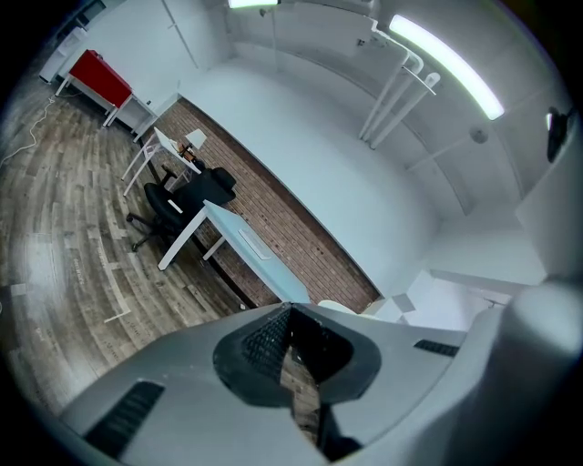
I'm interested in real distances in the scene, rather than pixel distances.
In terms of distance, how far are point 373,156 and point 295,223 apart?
1.616m

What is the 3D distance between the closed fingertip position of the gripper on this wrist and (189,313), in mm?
1397

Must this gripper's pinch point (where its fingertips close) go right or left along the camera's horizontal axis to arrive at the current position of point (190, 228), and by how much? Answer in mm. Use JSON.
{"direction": "left", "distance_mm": 851}

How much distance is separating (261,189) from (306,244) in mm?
987

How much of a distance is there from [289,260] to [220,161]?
6.096ft

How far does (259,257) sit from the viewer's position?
1075 mm

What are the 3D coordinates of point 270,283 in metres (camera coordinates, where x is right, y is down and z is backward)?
(-0.156, 0.358, -0.955)

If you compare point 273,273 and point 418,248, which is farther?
point 418,248

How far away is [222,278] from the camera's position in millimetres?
1795

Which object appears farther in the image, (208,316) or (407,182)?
(407,182)

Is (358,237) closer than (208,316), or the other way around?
(208,316)

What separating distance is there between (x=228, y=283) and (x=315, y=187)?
5.867 ft

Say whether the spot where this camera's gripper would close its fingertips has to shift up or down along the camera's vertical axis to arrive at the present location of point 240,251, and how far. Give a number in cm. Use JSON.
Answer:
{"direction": "down", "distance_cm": 7.5}

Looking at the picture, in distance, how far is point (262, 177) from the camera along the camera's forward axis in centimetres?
187.5

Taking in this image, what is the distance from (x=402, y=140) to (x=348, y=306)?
8.830ft

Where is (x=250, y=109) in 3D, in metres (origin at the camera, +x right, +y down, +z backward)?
(-0.695, -2.084, -1.774)

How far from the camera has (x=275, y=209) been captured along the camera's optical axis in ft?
6.078

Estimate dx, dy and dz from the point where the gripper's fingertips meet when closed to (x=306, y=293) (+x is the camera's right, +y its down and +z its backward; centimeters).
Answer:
(16.1, 62.9, -138.7)

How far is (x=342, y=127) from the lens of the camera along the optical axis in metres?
1.779

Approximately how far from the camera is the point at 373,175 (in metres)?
1.755

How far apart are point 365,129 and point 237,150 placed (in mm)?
1987

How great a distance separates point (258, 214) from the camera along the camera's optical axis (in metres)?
1.844

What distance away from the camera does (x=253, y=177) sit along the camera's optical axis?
6.142 feet

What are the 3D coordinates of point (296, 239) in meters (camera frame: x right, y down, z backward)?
(0.064, 0.076, -1.837)

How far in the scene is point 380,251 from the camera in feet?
5.598
